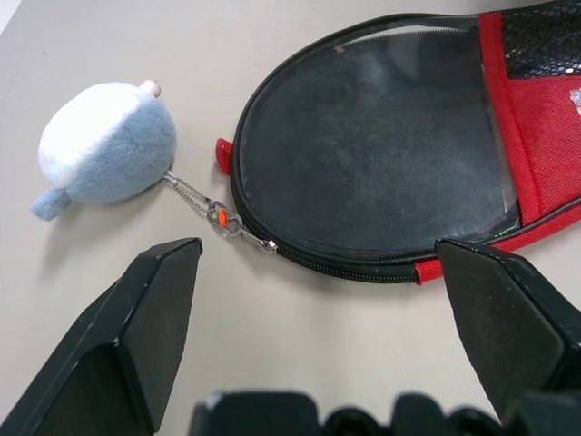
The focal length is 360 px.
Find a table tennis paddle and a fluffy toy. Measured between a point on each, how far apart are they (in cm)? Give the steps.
Table tennis paddle: pixel (381, 154), depth ≈ 19.4 cm
Fluffy toy: pixel (108, 145), depth ≈ 18.9 cm
Offset in the image plane ≈ 14.7 cm
Depth offset = 19.4 - 18.9 = 0.5 cm
Distance = sqrt(offset in the image plane^2 + depth offset^2) = sqrt(14.7^2 + 0.5^2) = 14.7 cm
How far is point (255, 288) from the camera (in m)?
0.18
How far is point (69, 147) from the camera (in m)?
0.18
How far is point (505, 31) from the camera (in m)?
0.19
